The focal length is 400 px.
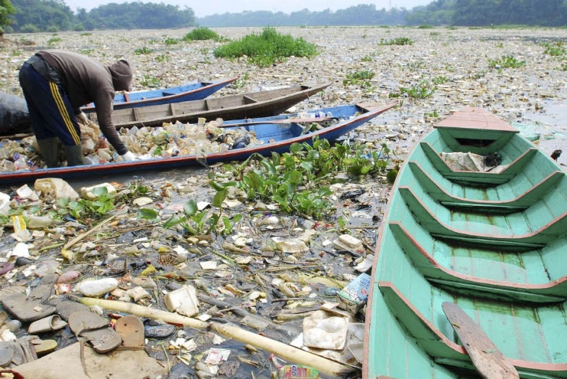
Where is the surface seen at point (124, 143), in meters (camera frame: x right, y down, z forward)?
(-2.30, -0.66, 5.72)

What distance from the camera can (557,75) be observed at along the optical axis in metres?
12.1

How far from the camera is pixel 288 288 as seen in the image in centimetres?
317

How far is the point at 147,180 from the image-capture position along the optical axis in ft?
17.8

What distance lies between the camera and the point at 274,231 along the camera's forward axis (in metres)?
4.11

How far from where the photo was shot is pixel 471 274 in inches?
120

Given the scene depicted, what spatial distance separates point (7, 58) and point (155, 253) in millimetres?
16334

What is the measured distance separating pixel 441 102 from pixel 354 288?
746 cm

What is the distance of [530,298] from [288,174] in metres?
2.80

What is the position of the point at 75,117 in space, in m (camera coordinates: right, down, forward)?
(-2.70, -0.94, 5.15)

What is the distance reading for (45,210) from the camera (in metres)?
4.49

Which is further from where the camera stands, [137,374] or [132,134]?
[132,134]

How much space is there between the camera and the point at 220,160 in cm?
564

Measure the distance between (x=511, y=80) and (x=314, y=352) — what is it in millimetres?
11521

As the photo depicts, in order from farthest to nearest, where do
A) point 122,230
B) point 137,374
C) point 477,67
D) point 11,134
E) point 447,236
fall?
point 477,67 → point 11,134 → point 122,230 → point 447,236 → point 137,374

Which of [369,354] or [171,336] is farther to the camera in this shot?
[171,336]

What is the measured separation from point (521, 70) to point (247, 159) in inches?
451

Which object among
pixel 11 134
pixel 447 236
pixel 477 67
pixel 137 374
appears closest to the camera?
pixel 137 374

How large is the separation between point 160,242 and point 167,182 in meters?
1.67

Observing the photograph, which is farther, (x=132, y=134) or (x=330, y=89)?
(x=330, y=89)

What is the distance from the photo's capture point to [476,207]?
12.6 ft

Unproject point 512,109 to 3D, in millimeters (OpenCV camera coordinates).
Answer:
(4938, -1735, 8570)

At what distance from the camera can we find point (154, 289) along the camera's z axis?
3.15 metres
